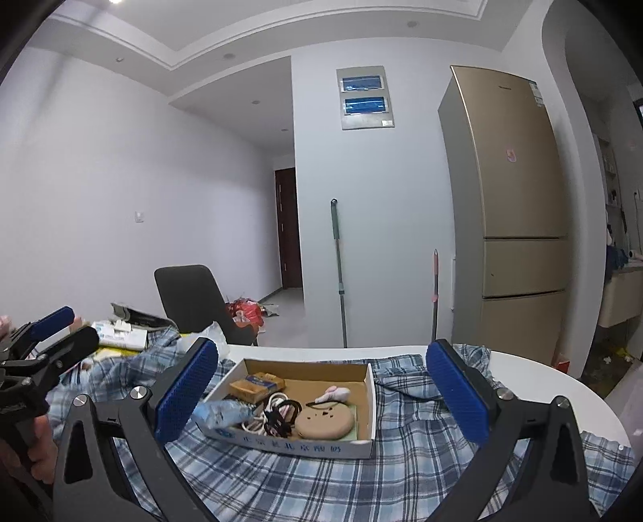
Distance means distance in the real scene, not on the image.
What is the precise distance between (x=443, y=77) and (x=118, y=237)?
101.33 inches

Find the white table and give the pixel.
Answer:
(563, 386)

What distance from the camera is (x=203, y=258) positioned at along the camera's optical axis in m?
2.420

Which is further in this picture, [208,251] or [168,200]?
[208,251]

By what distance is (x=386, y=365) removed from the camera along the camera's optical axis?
46.2 centimetres

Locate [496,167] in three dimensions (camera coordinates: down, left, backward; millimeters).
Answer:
(-423, -738, -775)

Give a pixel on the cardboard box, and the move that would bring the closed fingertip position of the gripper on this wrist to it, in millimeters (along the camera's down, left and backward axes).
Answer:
(372, 406), offset (157, -72, -174)

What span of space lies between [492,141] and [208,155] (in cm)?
271.5

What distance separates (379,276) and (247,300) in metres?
1.836

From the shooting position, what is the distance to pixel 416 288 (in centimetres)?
141.0

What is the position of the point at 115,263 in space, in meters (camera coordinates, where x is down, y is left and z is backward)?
(-0.034, 1.485, -1.343)

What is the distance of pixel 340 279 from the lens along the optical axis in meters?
1.491

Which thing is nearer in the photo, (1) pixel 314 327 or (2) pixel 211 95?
(1) pixel 314 327

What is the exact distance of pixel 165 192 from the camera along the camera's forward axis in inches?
72.53

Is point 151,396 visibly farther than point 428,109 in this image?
No

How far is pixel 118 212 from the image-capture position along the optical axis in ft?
4.405

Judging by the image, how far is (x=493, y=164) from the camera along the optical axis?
2.546 feet

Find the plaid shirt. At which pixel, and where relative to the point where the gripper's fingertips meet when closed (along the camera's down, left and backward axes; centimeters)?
[362, 478], offset (20.5, -4.7, -7.5)

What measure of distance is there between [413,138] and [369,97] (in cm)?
39.6

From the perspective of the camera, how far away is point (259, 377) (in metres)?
0.395
